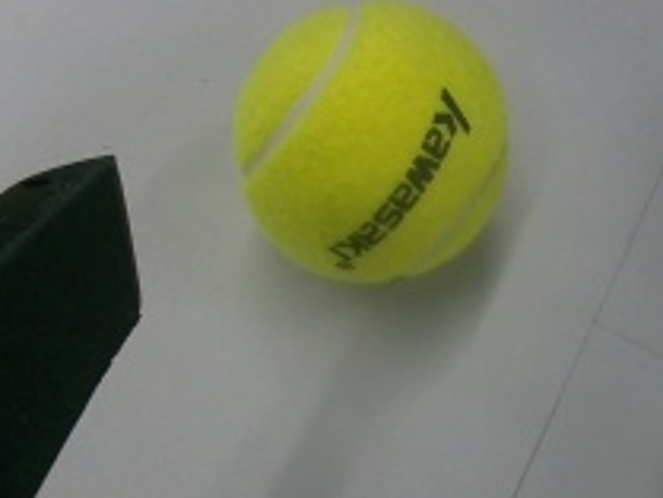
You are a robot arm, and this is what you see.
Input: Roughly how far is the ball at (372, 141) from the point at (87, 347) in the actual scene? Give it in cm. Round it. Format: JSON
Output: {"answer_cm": 7}
